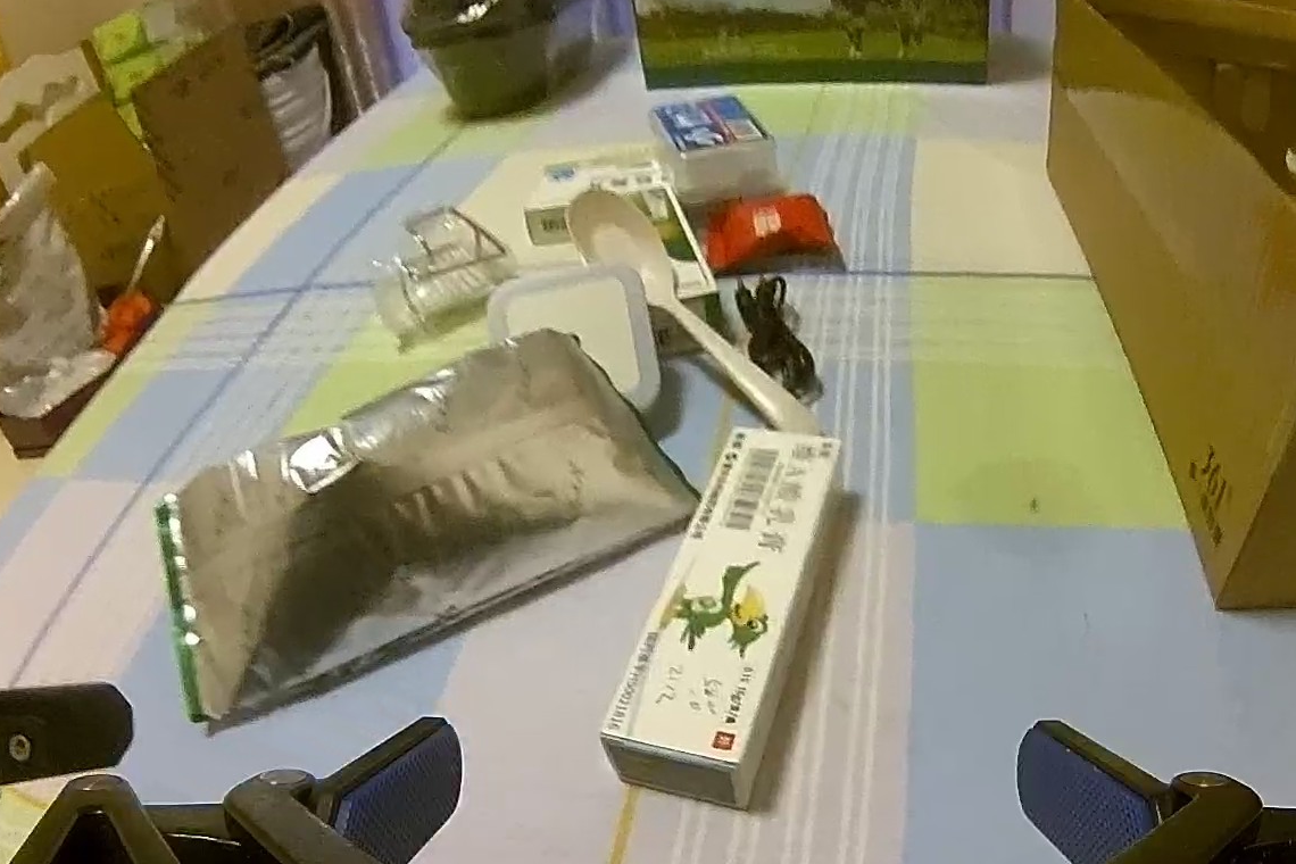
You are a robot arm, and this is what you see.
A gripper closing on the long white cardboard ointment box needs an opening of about 4.1 cm.
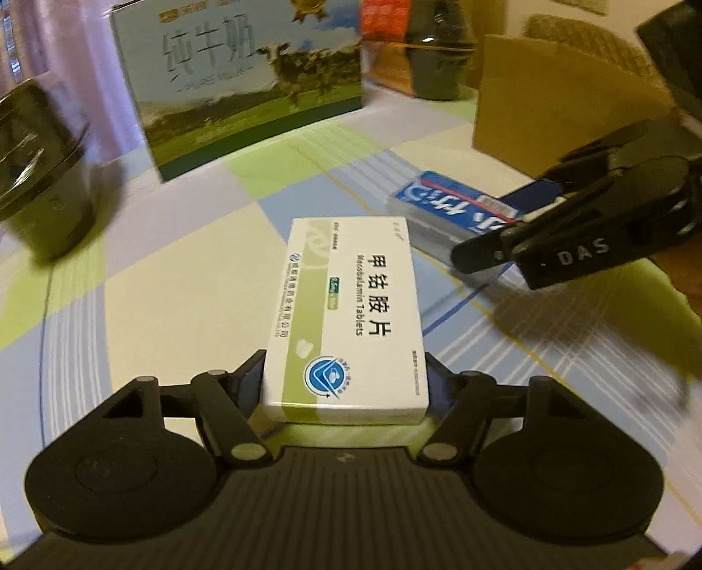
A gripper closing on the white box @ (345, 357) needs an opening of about 6.7 cm.
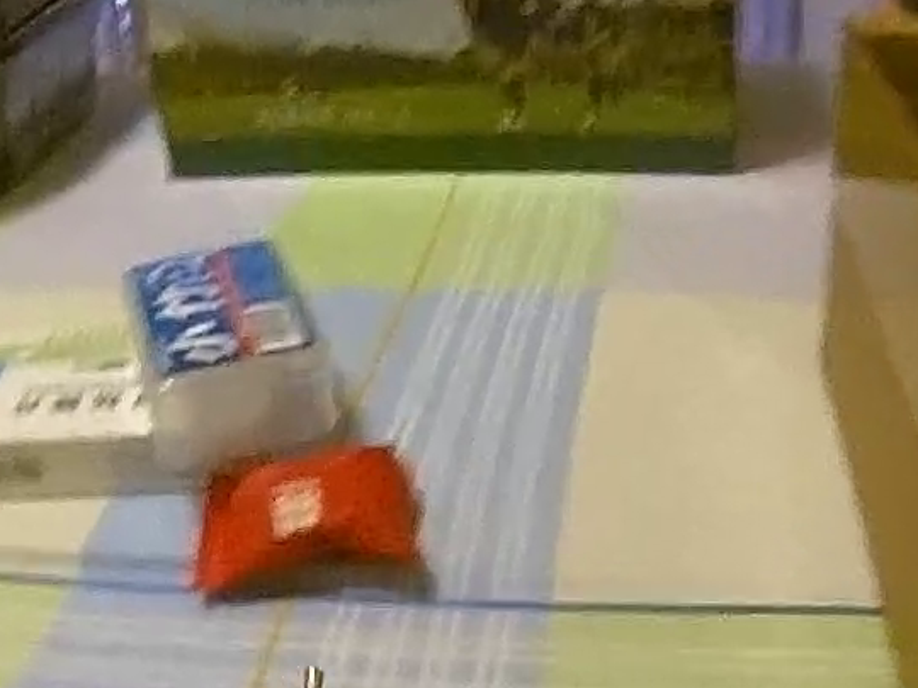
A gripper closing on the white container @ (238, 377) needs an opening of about 5.4 cm.
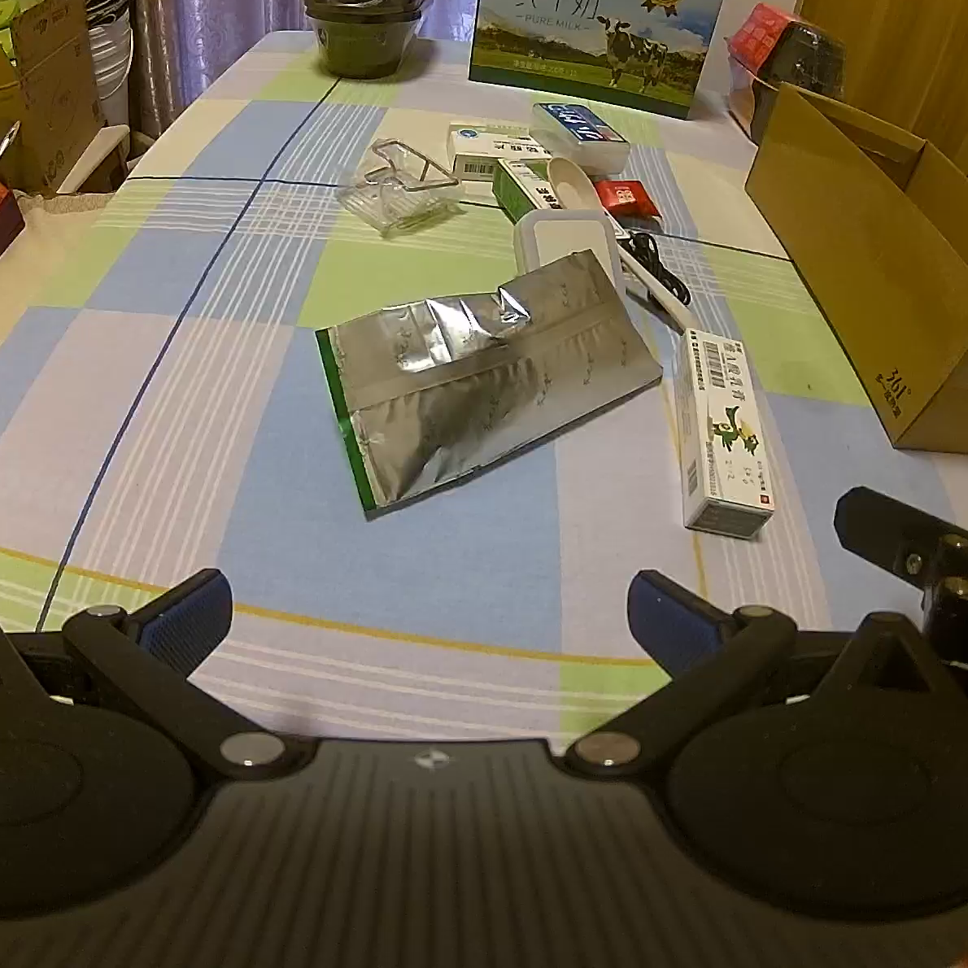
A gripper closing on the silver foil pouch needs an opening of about 7.9 cm.
